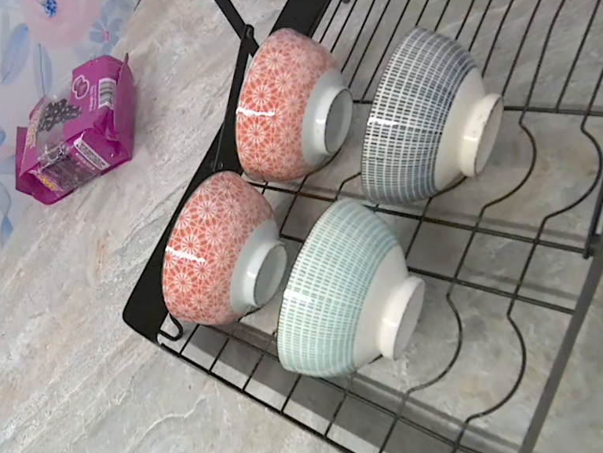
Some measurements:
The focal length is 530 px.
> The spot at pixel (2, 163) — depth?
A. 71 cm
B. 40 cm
A
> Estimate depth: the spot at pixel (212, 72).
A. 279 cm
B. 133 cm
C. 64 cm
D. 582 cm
C
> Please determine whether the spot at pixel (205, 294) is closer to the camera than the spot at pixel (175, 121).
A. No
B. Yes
B
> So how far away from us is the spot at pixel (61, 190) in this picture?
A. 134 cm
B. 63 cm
B
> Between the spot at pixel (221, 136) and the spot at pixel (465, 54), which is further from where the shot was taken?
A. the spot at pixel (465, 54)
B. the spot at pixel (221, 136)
B
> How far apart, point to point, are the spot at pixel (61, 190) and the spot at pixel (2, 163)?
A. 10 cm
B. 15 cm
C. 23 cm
B
